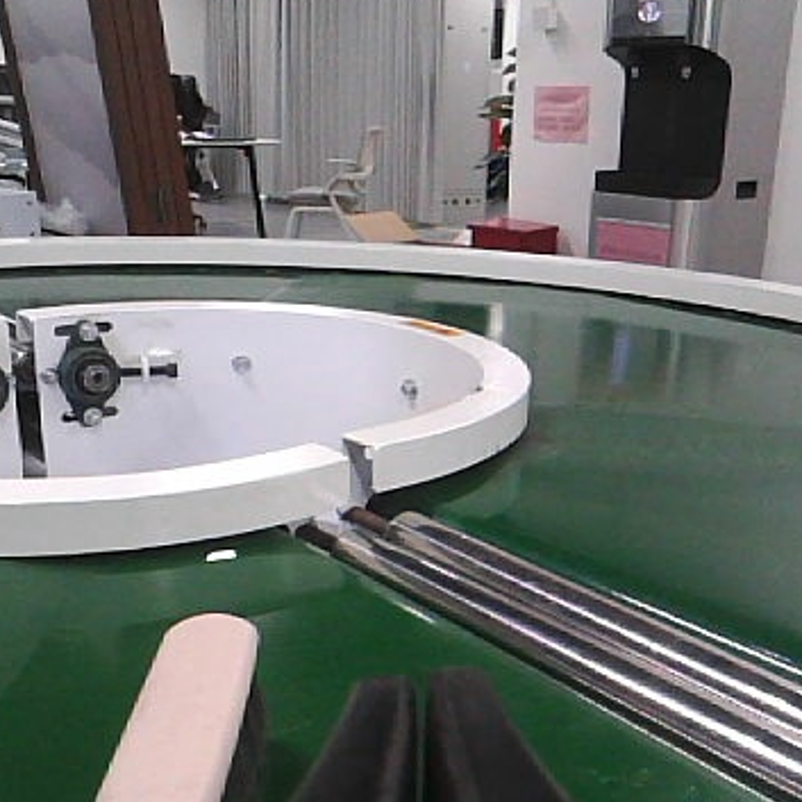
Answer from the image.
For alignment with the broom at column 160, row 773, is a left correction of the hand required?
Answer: Yes
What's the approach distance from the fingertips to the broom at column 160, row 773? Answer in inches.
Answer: 7.3 inches
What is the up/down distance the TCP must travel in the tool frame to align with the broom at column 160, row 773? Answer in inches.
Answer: 5.4 inches down
